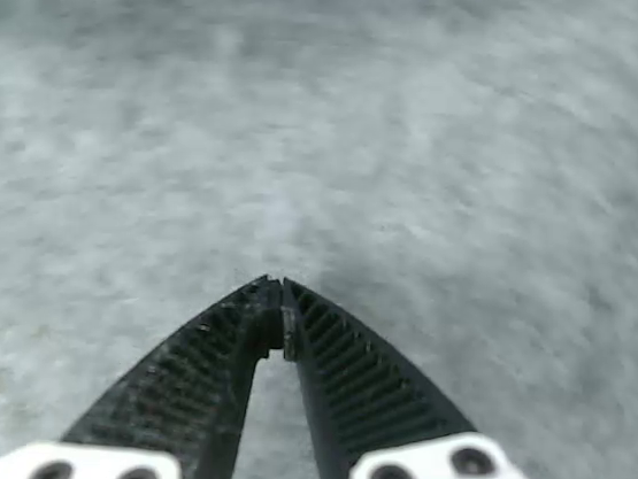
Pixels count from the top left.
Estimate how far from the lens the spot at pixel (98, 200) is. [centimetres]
It's roughly 14.1 centimetres from the lens.

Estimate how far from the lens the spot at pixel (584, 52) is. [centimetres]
It's roughly 14.3 centimetres from the lens.

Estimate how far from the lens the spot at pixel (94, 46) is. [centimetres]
It's roughly 14.5 centimetres from the lens.

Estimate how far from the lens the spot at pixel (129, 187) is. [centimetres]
It's roughly 14.1 centimetres from the lens.

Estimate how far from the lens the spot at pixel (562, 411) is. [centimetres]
It's roughly 13.8 centimetres from the lens.

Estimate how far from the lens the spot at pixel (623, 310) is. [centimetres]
It's roughly 13.9 centimetres from the lens.

